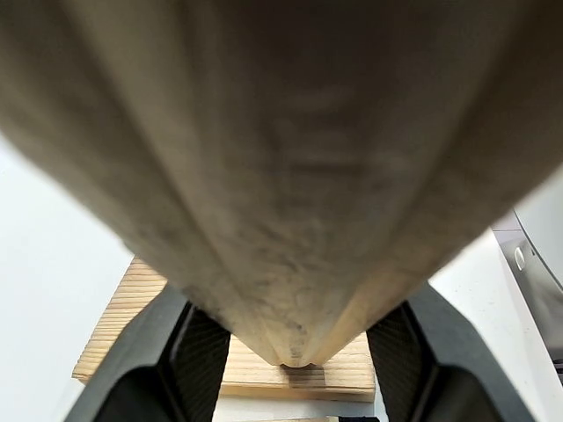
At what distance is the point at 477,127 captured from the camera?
0.106ft

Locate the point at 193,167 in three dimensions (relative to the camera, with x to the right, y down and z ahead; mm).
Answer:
(-13, -8, 37)

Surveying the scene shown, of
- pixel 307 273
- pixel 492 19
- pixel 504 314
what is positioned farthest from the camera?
pixel 504 314

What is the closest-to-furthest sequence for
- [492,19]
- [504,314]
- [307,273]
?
[492,19]
[307,273]
[504,314]

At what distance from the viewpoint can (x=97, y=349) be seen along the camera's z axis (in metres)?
0.177

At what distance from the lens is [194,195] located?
0.040m

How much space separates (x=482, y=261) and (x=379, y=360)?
0.769 ft

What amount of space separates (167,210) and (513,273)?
0.970 feet

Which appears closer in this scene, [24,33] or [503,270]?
[24,33]

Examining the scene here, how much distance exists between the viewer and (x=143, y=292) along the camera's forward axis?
0.611ft

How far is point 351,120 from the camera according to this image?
3.2 cm

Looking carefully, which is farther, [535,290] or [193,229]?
[535,290]

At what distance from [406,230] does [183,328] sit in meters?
0.052

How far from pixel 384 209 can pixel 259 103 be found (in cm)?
2.3

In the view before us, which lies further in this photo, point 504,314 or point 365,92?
point 504,314

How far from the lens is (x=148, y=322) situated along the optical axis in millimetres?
62

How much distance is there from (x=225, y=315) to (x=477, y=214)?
58 mm

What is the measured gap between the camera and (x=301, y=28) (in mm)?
27

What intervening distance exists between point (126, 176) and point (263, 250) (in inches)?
0.93

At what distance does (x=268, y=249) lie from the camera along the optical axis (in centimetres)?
4.7

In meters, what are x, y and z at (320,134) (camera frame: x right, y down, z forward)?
(0.004, -0.012, 0.033)

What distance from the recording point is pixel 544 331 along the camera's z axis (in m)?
0.204

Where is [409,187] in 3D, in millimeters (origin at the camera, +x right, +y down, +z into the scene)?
(17, -6, 38)
